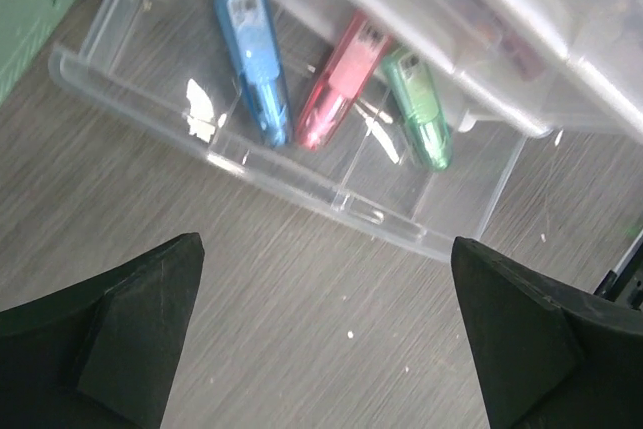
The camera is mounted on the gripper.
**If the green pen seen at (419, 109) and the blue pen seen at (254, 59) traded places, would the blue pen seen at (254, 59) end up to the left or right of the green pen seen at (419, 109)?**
Right.

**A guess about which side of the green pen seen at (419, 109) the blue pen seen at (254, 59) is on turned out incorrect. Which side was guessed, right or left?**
Right.

